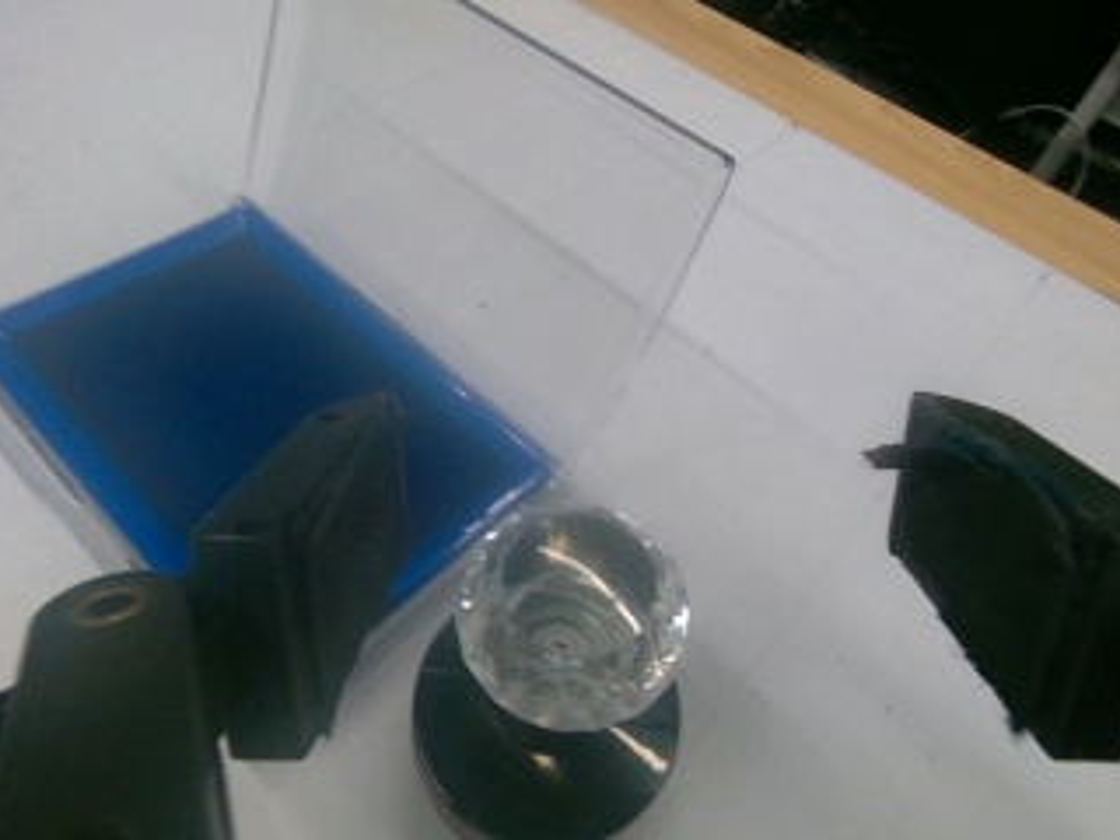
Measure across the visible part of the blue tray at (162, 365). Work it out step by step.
Actual size ≈ 8.5 cm
Edges: (118, 527), (365, 299)
Size in the image = sqrt((365 - 118)^2 + (527 - 299)^2) = 336 px
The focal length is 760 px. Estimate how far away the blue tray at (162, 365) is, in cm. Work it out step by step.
Distance = focal length * actual size / size in the image = 760 * 8.5 / 336 = 19.2 cm
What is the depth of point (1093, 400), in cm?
25.7
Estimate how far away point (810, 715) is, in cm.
17.7
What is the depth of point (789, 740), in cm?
17.3
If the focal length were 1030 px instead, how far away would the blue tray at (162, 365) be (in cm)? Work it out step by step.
Distance = focal length * actual size / size in the image = 1030 * 8.5 / 336 = 26.1 cm
